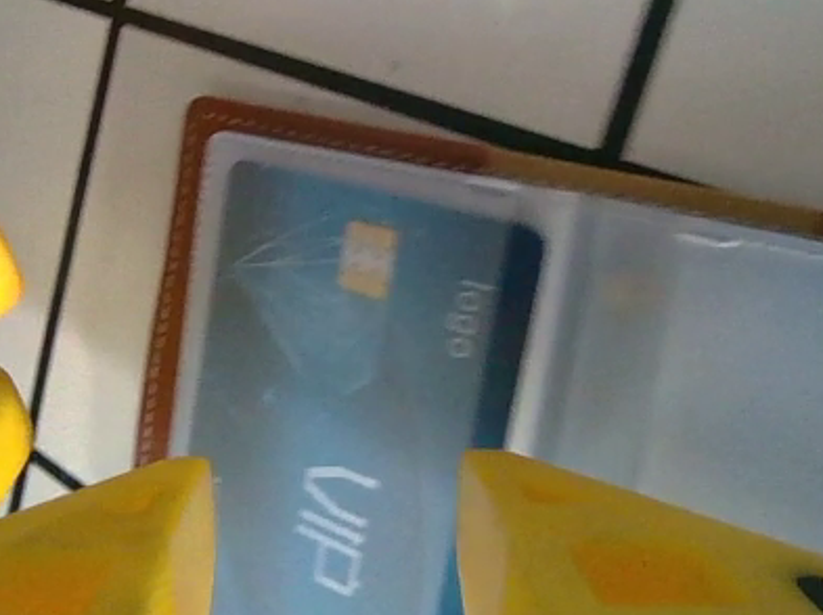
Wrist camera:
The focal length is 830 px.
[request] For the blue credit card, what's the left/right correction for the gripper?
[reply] right 0.6cm
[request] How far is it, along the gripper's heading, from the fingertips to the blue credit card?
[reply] ~3.7cm
